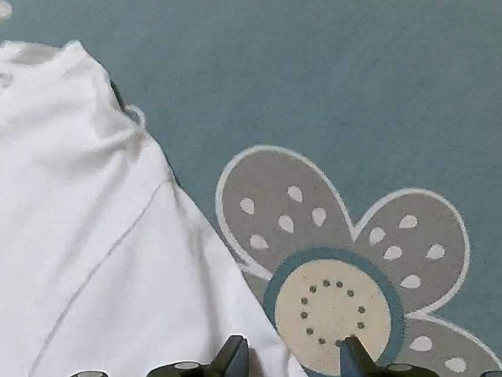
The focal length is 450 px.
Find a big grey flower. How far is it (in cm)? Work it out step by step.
Location: (341, 277)
Edge pixels: (258, 299), (467, 233)
Size in pixels = √((467 − 258)² + (299 − 233)²) = 219 px
True size ≈ 10.0 cm
Depth = focal length × true size / size in pixels = 450 × 10.0 / 219 = 20.5 cm
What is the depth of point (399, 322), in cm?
18.1
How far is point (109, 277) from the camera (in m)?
0.188
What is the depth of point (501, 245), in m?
0.195
